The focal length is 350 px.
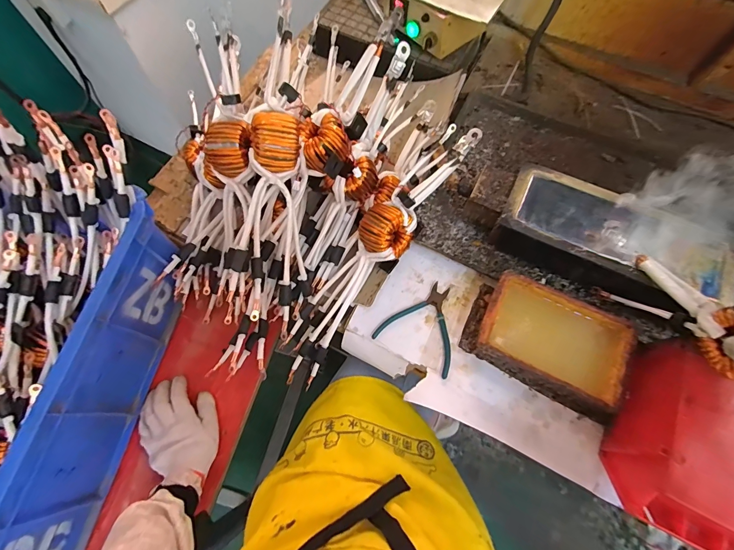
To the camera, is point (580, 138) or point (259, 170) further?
point (580, 138)

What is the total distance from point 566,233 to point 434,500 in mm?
432

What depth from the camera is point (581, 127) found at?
740 millimetres

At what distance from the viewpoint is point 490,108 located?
740 millimetres

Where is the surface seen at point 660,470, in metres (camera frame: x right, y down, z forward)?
(0.336, 0.224, 0.398)

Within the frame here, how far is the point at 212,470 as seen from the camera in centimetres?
54.0

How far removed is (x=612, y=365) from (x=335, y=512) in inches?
16.92

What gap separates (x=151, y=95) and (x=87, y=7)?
0.416 meters

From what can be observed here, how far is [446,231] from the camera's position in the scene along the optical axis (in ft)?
2.074

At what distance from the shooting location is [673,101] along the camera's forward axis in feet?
2.531

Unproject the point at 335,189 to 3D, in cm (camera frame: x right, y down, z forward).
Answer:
(-5.0, -13.7, 56.1)

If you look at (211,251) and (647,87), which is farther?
(647,87)

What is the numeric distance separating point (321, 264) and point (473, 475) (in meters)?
1.066

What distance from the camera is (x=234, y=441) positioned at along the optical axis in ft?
1.879

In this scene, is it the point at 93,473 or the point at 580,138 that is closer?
the point at 93,473

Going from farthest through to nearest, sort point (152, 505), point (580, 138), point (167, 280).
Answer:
point (580, 138), point (167, 280), point (152, 505)

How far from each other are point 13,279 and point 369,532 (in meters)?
0.592

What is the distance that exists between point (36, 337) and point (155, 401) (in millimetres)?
201

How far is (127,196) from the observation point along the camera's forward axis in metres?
0.491

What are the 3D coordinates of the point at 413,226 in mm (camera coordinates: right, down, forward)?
(73, -75, 538)

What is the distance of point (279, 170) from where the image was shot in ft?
1.661

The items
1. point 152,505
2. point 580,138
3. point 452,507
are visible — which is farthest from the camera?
point 580,138

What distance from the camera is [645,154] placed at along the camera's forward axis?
70.5cm
